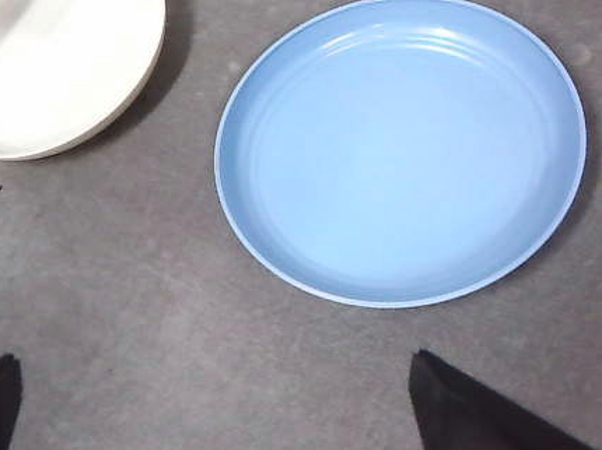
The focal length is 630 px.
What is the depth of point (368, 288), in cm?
34.0
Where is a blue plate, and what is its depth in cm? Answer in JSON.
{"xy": [402, 143], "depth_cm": 37.3}
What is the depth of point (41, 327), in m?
0.40
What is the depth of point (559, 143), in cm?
33.5
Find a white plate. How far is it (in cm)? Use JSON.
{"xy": [59, 55], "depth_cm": 48.6}
